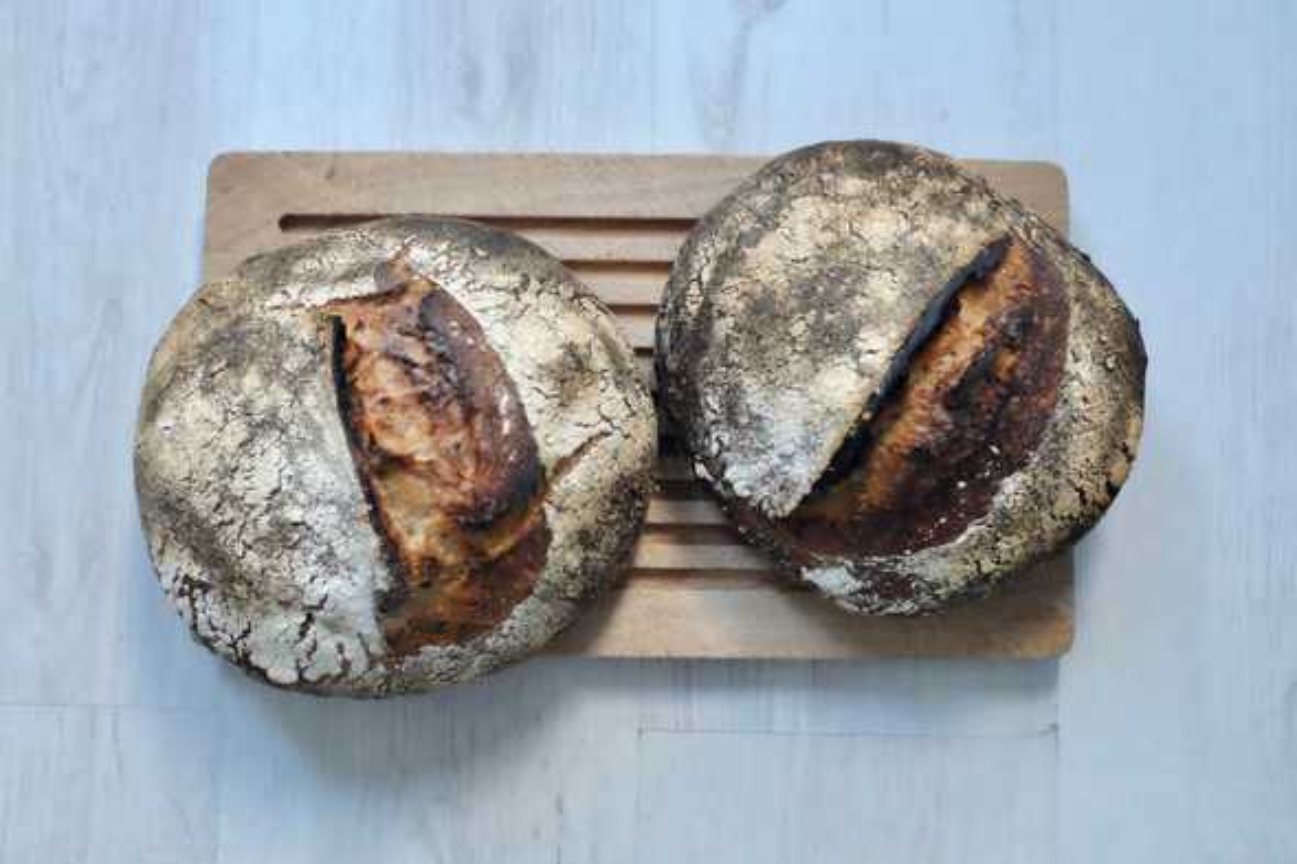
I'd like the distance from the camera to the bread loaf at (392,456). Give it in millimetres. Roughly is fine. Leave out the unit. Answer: 678
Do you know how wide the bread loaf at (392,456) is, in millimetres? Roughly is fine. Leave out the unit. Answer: 210
